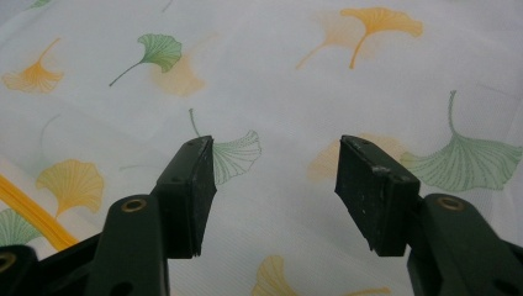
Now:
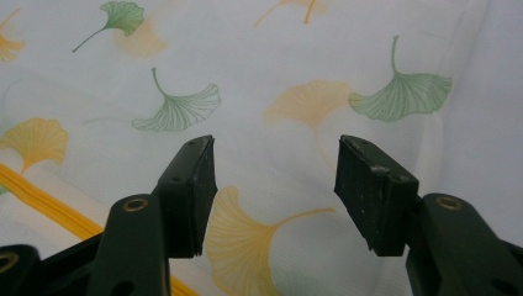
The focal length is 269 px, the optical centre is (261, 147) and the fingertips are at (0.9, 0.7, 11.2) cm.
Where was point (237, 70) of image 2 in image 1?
[279, 117]
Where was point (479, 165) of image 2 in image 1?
out of view
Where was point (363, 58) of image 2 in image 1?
[416, 113]
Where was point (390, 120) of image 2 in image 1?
[450, 190]
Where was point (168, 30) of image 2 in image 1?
[206, 68]
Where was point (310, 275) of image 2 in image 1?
out of view
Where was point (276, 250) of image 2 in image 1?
out of view
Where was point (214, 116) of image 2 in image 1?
[254, 169]
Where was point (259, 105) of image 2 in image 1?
[303, 159]
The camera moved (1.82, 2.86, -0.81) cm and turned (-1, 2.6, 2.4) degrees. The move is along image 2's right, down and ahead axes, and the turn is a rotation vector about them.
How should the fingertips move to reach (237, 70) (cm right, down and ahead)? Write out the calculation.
Match in image 1: (279, 117)
Lens distortion: small
Without the rotation = (279, 117) rotated by (1, -2.6, -2.4) degrees = (265, 112)
Disparity in y = 112 - 70 = 42 px
Pixels from centre = 112 - 147 = -35 px
Depth = (focal length · move down - pixels from centre · move ahead) / disparity = (269 · 2.86 - (-35) · (-0.81)) / 42 = (769.34 - 28.35) / 42 = 740.99 / 42 = 17.6 cm
Right of the camera = (x - centre x) · depth / focal length = (237 - 261) · 17.6 / 269 = -1.6 cm
Down from the camera = (y - centre y) · depth / focal length = (70 - 147) · 17.6 / 269 = -5.0 cm
From the fingertips = (right, down, depth) - fingertips = (-1.6, -5.0, 17.6) - (0.9, 0.7, 11.2) = (-2.5, -5.7, 6.4) cm
Would closing now pinch that exact spot? no
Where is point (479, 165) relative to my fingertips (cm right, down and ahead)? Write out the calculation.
Match in image 1: out of view, so can't triangulate
Depth by eye ≈ 13.1 cm
Right of the camera = (x - centre x) · depth / focal length = (479 - 261) · 13.1 / 269 = 10.6 cm
Down from the camera = (y - centre y) · depth / focal length = (165 - 147) · 13.1 / 269 = 0.9 cm
From the fingertips = (right, down, depth) - fingertips = (10.6, 0.9, 13.1) - (0.9, 0.7, 11.2) = (9.7, 0.2, 1.9) cm
Would closing now pinch that exact spot? no
